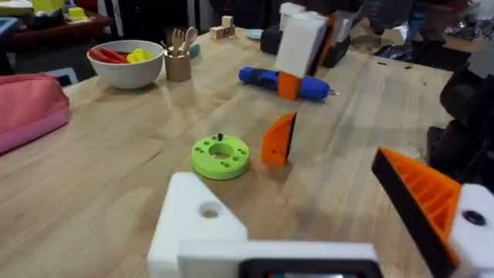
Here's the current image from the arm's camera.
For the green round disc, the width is 8.3 cm.
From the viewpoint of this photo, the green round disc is 43.7 cm away.
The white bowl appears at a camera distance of 55.9 cm.
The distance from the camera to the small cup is 63.1 cm.
